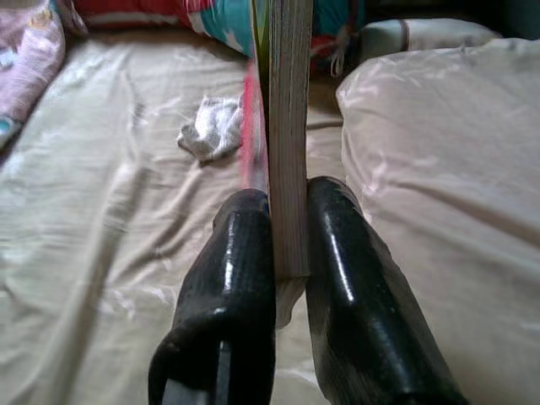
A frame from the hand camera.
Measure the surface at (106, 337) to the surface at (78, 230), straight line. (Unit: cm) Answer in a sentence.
The real-world distance between the surface at (106, 337) and the surface at (78, 230) is approximately 19 cm.

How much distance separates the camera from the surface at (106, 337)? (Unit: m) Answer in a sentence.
From the viewpoint of this photo, the surface at (106, 337) is 0.39 m away.

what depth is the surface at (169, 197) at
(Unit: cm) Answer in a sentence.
Seen from the camera, the surface at (169, 197) lies at a depth of 53 cm.

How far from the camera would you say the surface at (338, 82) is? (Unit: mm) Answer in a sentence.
The z-distance from the camera to the surface at (338, 82) is 640 mm.

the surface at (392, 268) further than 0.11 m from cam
No.

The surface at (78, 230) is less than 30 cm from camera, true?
No.

